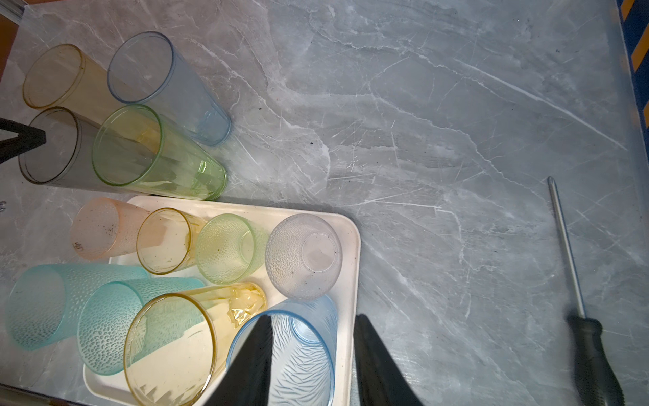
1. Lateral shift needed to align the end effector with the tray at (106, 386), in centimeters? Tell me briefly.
Best guess: 30.1 centimeters to the left.
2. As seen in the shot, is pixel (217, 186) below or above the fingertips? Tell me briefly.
In the shot, pixel (217, 186) is above the fingertips.
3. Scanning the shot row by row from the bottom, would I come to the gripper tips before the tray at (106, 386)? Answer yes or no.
No.
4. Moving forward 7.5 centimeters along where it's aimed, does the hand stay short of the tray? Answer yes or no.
yes
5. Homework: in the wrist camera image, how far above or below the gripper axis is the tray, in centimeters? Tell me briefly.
Roughly 29.1 centimeters down.
